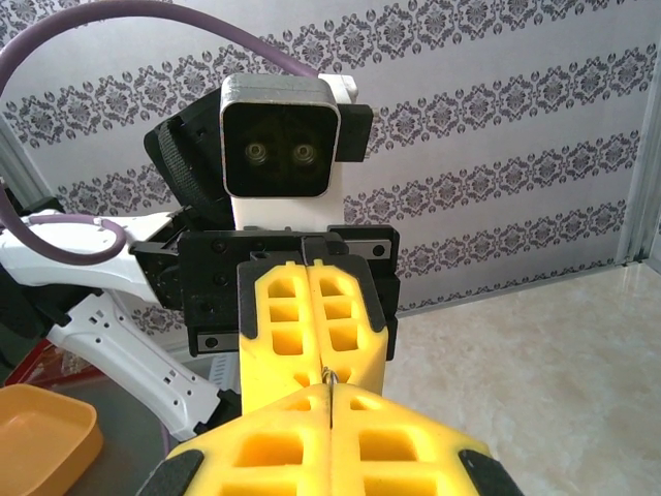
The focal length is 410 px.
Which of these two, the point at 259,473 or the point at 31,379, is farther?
the point at 31,379

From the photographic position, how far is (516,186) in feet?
2.389

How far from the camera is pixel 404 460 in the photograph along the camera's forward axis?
7.2 centimetres

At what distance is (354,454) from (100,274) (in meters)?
0.328

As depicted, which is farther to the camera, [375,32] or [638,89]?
[638,89]

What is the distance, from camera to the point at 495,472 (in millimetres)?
58

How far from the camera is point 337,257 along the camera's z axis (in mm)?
160

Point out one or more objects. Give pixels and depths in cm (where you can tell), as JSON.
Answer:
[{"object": "wire ring", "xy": [328, 379]}, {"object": "orange tray", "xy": [41, 439], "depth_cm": 67.5}]

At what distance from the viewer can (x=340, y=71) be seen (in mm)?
601

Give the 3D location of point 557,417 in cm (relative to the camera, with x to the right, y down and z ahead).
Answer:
(30.5, 22.3, 54.2)

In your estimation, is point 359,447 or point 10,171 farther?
point 10,171

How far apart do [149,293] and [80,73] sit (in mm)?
446

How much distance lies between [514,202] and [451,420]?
40.8 cm

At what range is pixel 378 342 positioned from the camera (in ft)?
0.427

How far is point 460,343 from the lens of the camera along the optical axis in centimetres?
68.7

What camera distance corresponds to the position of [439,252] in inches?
31.02

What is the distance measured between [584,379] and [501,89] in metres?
0.455

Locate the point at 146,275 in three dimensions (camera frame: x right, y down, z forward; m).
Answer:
(-0.137, 0.017, 0.300)
